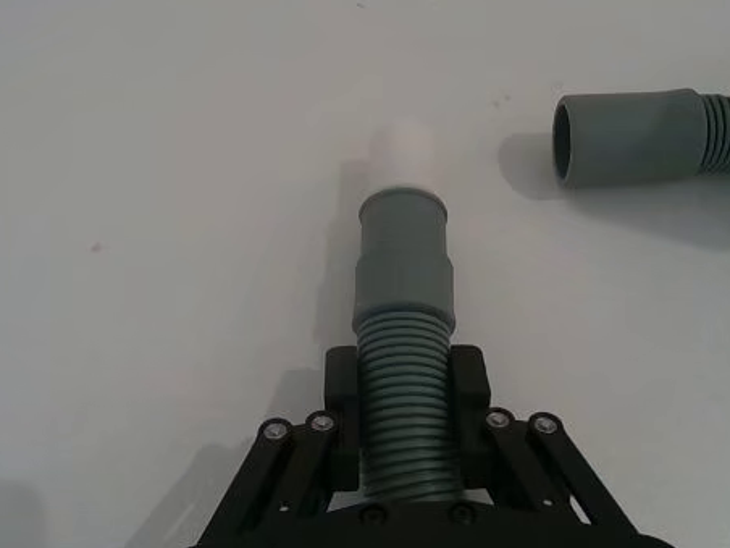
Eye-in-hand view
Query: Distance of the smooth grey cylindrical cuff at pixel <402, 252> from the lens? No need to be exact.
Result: 6 inches.
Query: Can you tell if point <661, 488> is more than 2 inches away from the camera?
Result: Yes.
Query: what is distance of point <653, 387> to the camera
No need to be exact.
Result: 6 inches.
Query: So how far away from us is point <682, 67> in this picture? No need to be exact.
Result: 8 inches.
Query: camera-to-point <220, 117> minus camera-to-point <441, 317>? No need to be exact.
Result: 1 inch.
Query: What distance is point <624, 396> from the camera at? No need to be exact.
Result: 6 inches.
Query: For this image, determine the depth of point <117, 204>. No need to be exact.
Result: 6 inches.
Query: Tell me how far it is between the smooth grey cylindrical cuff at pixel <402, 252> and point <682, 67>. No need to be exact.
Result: 5 inches.
